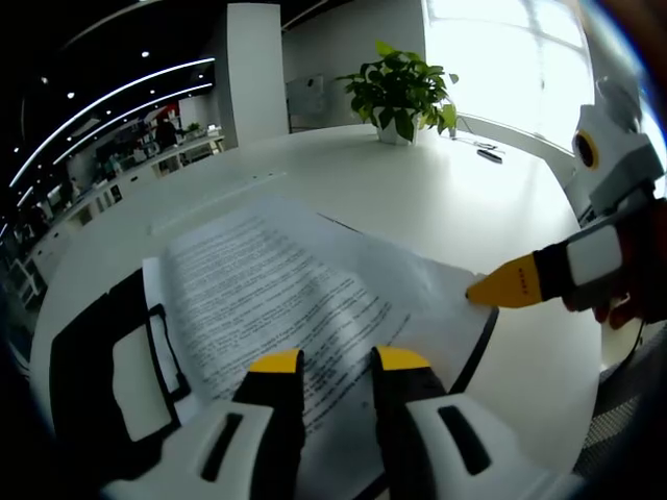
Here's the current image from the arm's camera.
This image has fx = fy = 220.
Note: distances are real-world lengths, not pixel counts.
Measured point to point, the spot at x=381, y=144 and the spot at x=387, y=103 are 14 centimeters apart.
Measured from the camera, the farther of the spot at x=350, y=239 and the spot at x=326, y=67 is the spot at x=326, y=67.
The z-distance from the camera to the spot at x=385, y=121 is 57 centimeters.
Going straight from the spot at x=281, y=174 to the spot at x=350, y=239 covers 29 centimeters.
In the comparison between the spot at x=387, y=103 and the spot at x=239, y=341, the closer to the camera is the spot at x=239, y=341.
